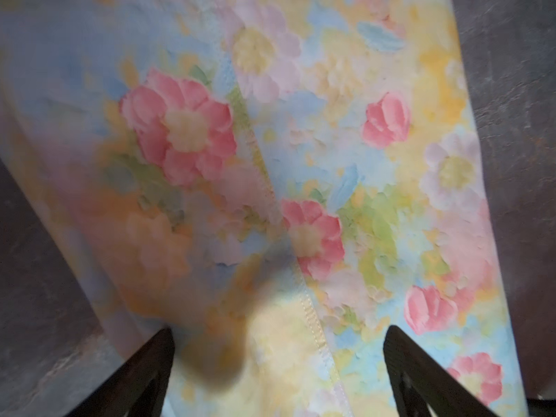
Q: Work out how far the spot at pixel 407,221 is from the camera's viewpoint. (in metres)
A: 0.129 m or so.
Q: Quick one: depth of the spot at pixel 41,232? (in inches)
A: Around 4.0 in.
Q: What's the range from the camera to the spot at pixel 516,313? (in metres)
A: Approximately 0.211 m.
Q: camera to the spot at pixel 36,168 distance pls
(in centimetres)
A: Looks like 10.1 cm.
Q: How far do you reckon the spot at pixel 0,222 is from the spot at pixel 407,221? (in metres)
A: It comes to 0.189 m.
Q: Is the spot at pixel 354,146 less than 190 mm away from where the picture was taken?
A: yes
